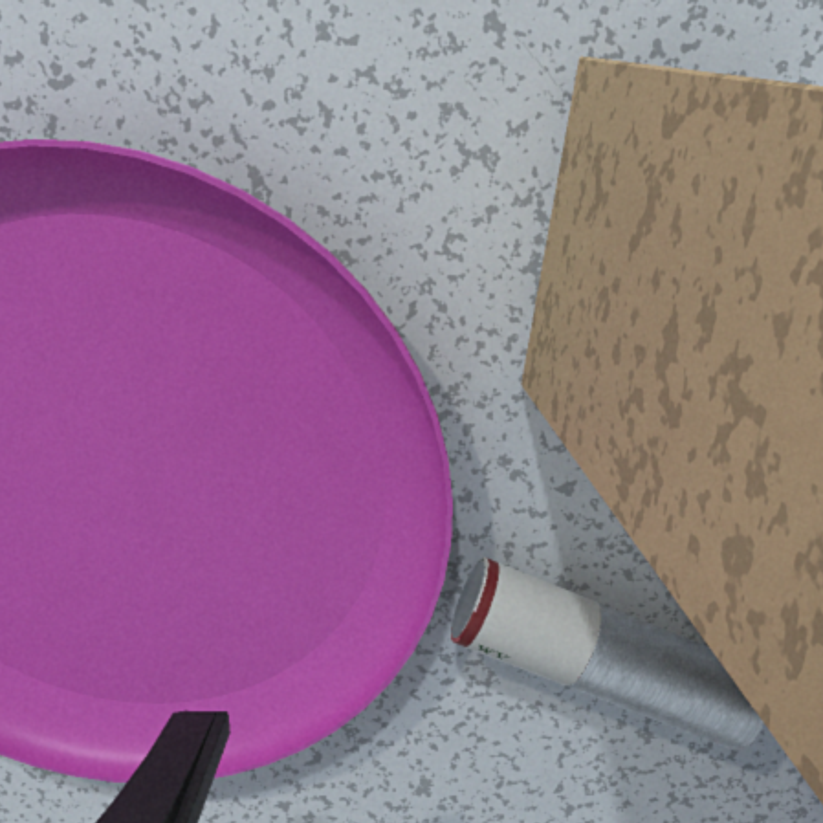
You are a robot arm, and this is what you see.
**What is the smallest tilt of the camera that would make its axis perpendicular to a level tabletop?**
21°

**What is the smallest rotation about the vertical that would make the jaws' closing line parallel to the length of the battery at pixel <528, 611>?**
23°

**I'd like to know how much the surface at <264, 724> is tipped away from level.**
31°

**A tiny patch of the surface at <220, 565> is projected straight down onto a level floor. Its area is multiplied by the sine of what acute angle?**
90°

